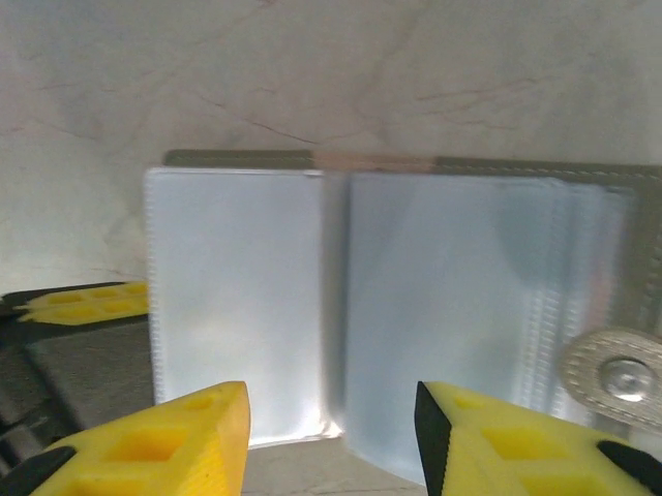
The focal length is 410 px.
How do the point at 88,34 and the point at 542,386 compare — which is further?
the point at 88,34

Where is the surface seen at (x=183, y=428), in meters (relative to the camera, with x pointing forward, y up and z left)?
(0.070, -0.031, 0.025)

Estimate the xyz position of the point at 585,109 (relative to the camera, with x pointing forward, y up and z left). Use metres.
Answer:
(0.100, 0.035, -0.065)

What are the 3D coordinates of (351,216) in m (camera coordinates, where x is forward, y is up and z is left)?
(0.140, 0.011, -0.009)

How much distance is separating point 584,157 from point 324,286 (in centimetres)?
9.3

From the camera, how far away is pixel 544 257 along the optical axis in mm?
111

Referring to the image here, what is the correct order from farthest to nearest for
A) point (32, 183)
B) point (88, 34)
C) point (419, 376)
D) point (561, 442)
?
point (32, 183)
point (88, 34)
point (419, 376)
point (561, 442)

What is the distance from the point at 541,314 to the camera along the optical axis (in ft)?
0.374

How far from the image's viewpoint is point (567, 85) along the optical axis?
3.99 inches

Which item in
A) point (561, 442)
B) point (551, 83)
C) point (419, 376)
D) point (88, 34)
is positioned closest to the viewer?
point (561, 442)

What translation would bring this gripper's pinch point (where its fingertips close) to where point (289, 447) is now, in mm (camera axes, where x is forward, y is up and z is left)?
(80, -50, 17)

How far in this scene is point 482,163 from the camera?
115mm

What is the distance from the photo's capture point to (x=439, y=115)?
4.64 inches

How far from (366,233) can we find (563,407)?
0.077 metres

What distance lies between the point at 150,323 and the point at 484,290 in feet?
0.330

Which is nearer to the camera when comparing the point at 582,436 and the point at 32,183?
the point at 582,436

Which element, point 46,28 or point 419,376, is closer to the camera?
point 419,376

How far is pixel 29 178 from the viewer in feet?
0.771

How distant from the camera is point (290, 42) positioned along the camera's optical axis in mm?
137

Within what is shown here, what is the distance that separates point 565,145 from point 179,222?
0.108m

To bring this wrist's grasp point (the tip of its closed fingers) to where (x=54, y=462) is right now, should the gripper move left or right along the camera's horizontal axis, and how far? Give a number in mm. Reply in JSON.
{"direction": "left", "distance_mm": 42}

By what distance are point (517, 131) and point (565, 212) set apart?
0.025 metres

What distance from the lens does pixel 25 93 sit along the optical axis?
0.725 ft

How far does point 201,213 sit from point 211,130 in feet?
0.173

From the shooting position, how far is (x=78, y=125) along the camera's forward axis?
20.3 centimetres

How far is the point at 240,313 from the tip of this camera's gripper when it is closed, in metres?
0.052

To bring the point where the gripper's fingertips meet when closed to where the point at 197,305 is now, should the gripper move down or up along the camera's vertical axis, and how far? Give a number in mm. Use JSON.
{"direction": "up", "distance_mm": 18}
